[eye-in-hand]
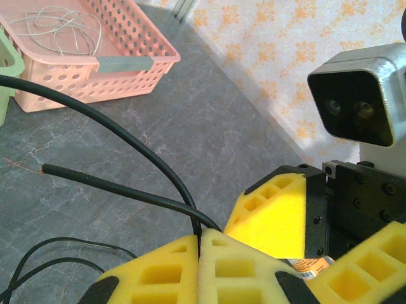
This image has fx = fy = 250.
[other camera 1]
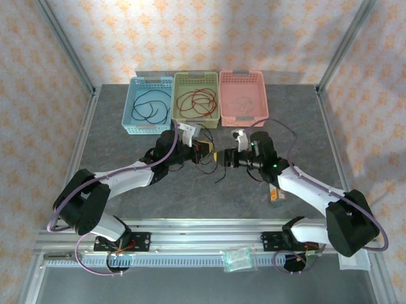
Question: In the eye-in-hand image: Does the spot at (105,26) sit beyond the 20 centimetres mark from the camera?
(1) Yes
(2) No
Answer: (1) Yes

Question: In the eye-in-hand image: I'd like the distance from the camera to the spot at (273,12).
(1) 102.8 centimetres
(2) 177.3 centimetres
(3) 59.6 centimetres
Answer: (3) 59.6 centimetres

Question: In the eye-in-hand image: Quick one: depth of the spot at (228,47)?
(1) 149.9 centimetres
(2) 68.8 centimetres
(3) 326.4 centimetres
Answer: (2) 68.8 centimetres

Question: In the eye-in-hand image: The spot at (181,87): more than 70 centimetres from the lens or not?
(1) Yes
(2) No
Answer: (2) No

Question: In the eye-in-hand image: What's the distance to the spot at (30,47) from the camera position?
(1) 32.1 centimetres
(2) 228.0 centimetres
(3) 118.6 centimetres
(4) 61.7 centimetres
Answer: (1) 32.1 centimetres

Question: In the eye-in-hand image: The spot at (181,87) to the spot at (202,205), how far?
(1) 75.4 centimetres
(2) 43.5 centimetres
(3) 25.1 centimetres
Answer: (3) 25.1 centimetres

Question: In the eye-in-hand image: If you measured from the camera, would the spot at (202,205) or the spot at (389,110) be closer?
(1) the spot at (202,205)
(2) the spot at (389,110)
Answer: (2) the spot at (389,110)

